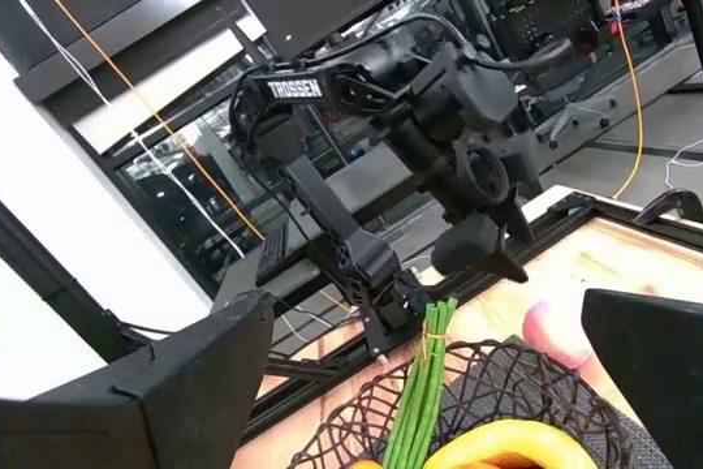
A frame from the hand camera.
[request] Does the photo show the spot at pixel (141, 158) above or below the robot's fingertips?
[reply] above
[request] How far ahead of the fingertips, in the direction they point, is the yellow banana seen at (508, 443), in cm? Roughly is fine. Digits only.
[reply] 17
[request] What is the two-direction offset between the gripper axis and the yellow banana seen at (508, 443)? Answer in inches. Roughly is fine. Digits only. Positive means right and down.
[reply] 3, 9
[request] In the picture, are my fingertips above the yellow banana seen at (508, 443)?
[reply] yes
